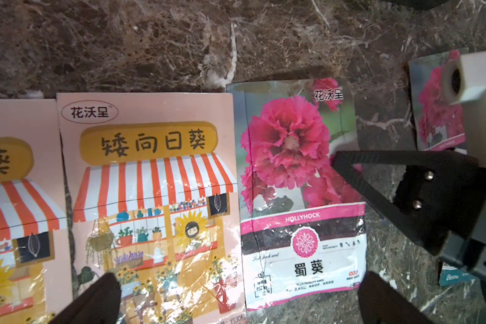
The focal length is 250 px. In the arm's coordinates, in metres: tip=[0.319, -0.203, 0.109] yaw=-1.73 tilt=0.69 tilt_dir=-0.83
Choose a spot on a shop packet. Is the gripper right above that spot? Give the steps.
Shop packet: at (154, 217)
Going straight down, the gripper lands at: (180, 228)
Offset right in the picture ≈ -0.018 m
Offset up in the picture ≈ 0.008 m
Picture right, in the arm's axes = (cos(yaw), sin(yaw)) = (cos(-1.73), sin(-1.73)) = (-0.159, -0.987)
Picture up, in the arm's axes = (-sin(yaw), cos(yaw)) = (0.987, -0.159)
Move = offset right × picture right + offset up × picture up = -0.018 × (-0.159, -0.987) + 0.008 × (0.987, -0.159) = (0.011, 0.016) m
Target = tip + move = (0.319, -0.203) + (0.011, 0.016) = (0.330, -0.187) m
Length of the move = √(0.011² + 0.016²) = 0.019 m
Lined up (within 0.02 m)? 0.019 < 0.02, so yes
